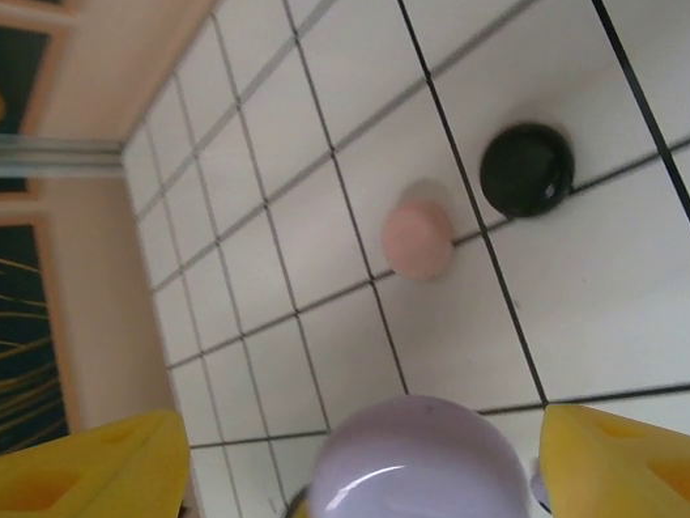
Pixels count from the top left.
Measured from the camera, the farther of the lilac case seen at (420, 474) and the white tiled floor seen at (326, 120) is the white tiled floor.
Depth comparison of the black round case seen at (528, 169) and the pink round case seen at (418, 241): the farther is the pink round case.
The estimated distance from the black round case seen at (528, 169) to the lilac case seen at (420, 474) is 18 centimeters.
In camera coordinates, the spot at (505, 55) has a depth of 27 centimeters.
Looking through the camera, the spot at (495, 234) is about 29 centimeters away.
